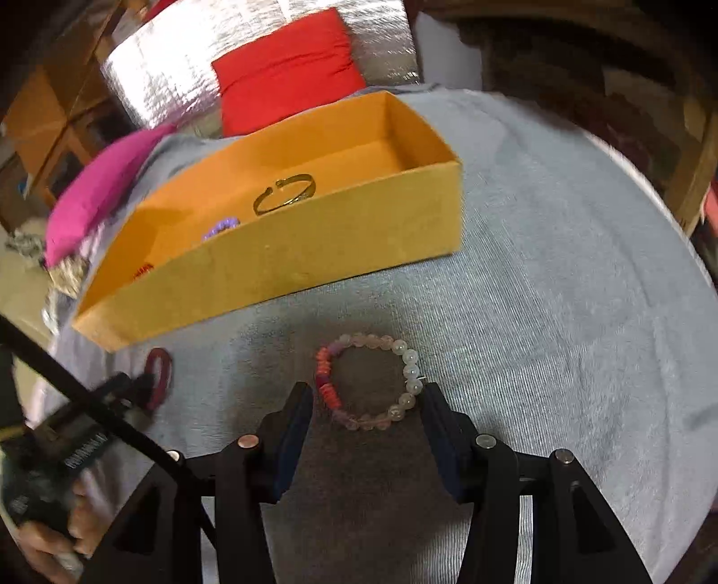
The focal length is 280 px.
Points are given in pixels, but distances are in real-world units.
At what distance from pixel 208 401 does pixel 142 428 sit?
0.083 meters

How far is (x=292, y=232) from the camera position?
131mm

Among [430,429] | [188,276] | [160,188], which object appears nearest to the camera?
[430,429]

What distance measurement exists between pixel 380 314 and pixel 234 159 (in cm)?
26.0

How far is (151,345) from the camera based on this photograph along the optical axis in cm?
19.0

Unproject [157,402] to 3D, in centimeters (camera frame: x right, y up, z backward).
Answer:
(-15.5, -6.4, -15.8)

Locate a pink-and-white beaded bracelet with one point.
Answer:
(404,360)

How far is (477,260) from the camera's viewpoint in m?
0.158

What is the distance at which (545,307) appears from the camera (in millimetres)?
130

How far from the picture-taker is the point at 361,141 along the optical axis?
0.263 metres

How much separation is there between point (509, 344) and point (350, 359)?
0.083m

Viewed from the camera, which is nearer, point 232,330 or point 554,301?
point 554,301

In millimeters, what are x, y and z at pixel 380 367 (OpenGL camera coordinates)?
(8, -25, -137)

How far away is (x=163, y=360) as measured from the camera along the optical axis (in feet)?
0.575

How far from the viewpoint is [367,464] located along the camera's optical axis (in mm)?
113

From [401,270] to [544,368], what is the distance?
0.330 ft

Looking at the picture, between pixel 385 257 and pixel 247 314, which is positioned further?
pixel 247 314

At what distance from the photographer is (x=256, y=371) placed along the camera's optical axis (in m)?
0.151
